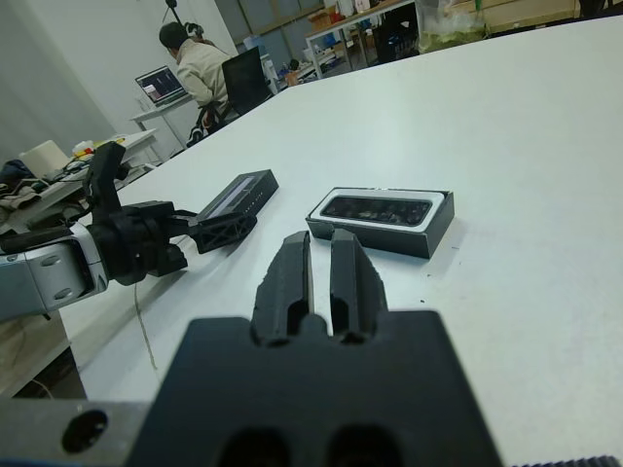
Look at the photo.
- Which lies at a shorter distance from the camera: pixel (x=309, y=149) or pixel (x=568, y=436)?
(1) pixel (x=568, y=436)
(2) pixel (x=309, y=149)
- 1
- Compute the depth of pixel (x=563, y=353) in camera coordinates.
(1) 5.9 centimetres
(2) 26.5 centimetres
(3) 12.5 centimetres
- 3
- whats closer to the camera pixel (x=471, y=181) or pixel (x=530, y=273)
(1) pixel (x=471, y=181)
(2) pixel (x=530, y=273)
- 2
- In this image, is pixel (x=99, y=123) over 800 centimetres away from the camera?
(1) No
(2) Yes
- 1
